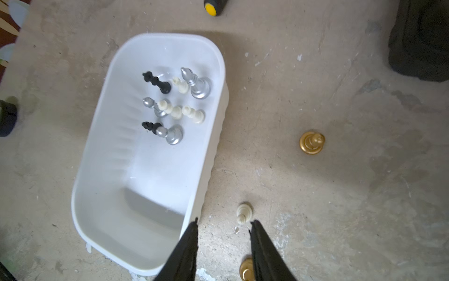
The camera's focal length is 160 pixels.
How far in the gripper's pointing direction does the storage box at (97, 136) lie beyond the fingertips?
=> In the pointing direction, the distance still to close between the jaws and the storage box at (97, 136) is 12.4 cm.
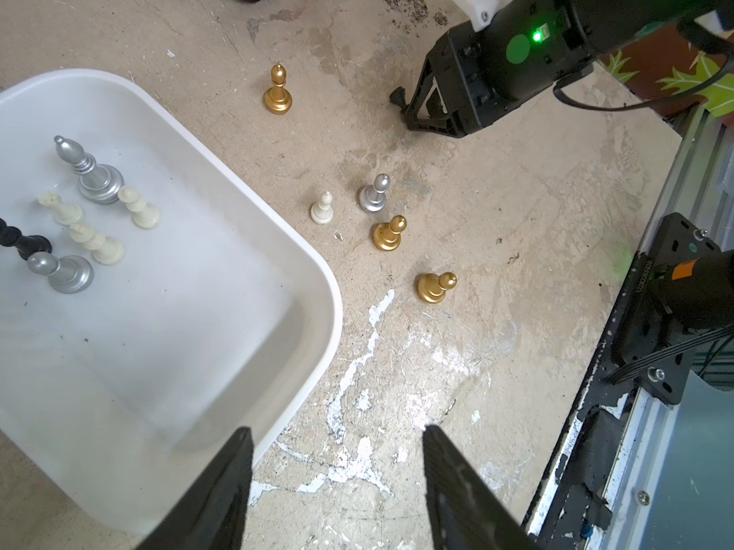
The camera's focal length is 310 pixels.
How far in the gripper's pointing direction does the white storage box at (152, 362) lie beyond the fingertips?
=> In the pointing direction, the distance still to close between the jaws and the white storage box at (152, 362) is 10.4 cm.
